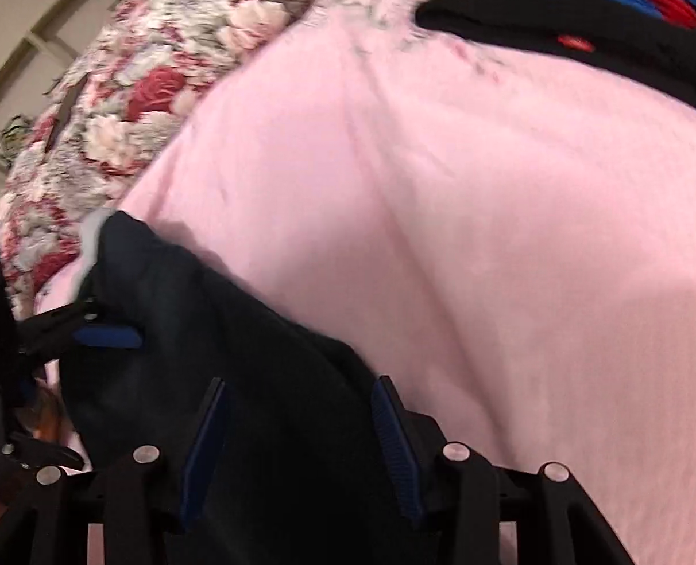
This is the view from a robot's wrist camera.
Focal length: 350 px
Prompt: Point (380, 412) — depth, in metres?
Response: 0.107 m

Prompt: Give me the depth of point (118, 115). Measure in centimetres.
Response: 31.6 cm

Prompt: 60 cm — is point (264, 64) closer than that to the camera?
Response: Yes

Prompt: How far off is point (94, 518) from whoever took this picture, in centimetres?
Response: 5.2 cm

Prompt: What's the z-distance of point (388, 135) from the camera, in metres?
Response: 0.202 m

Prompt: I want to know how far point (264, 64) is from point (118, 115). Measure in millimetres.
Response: 182 mm

